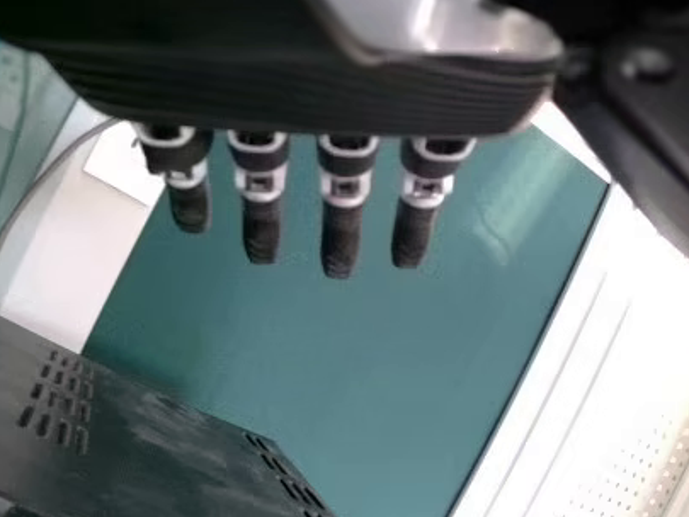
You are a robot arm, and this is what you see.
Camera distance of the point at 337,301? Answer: Depth: 0.829 meters.
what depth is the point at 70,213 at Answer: Maybe 0.630 meters.
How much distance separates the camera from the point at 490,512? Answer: 0.926 meters from the camera.
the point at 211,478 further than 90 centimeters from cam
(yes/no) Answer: No.
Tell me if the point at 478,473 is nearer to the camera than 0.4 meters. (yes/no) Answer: No.
